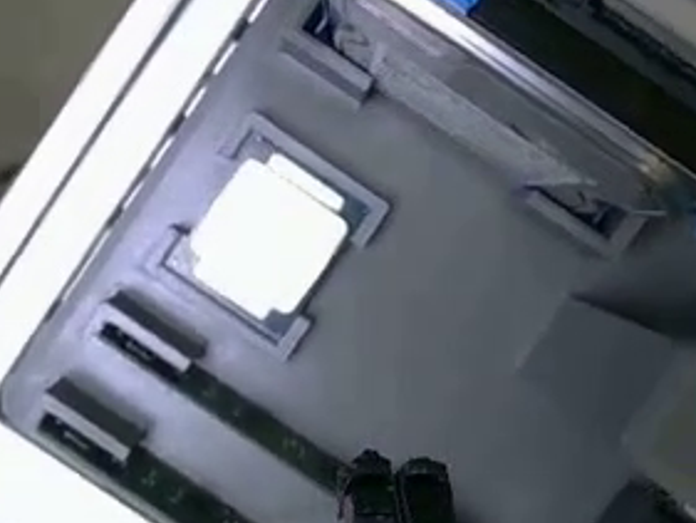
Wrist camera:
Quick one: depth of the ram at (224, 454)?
Around 0.338m
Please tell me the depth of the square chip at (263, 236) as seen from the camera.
Around 0.321m
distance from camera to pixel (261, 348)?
Around 0.336m
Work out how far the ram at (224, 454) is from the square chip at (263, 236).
Around 0.078m
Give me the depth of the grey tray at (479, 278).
Around 0.337m
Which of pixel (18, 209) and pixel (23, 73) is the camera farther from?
Pixel (23, 73)
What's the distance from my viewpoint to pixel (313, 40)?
Around 0.296m
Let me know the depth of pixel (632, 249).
Around 0.339m
